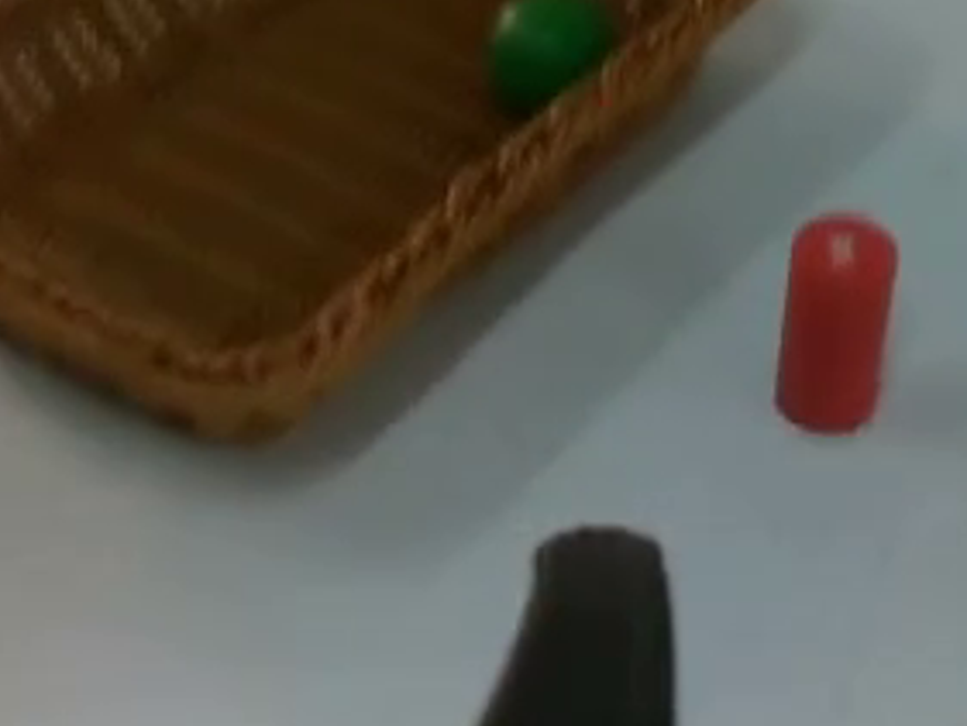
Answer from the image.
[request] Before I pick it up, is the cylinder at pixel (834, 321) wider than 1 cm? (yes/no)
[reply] yes
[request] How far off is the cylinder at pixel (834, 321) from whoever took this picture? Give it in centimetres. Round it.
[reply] That's 56 cm.
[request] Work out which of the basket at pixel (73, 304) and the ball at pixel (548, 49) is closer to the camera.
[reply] The basket sits closer.
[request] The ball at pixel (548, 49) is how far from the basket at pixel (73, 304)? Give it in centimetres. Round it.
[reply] I'd say 18 cm.
